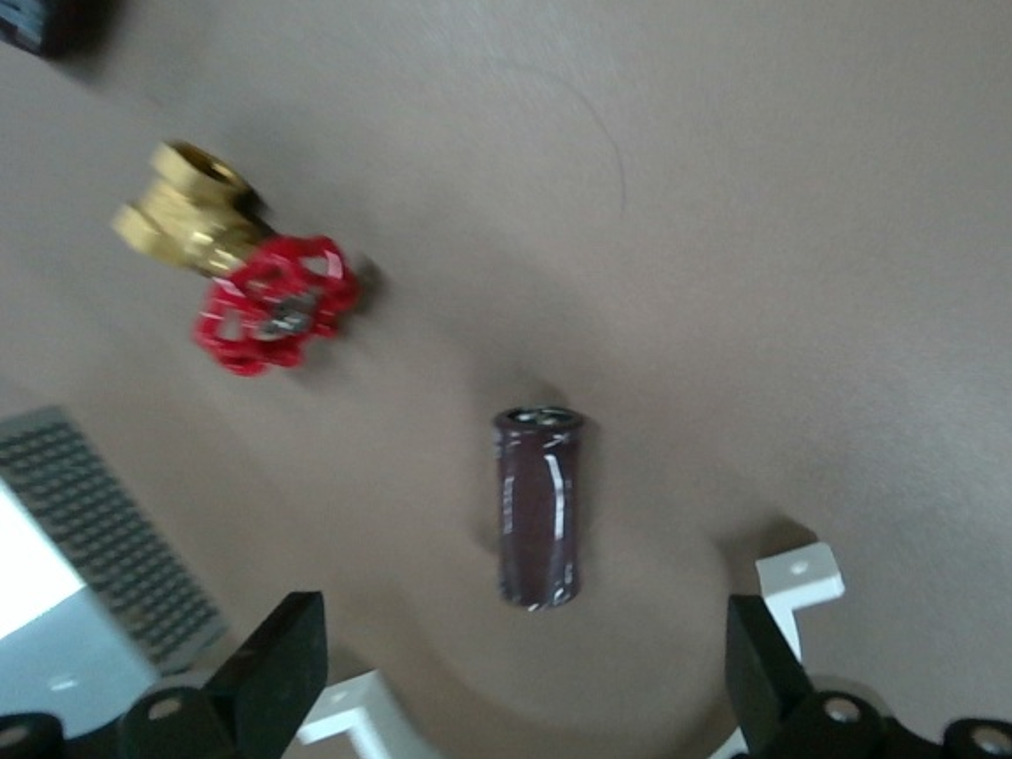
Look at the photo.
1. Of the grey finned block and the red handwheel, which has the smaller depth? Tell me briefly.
It's the red handwheel.
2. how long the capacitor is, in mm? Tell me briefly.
It's about 68 mm long.
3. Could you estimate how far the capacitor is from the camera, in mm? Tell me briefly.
The depth is 221 mm.
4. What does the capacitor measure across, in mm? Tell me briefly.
About 25 mm, judging by the image.
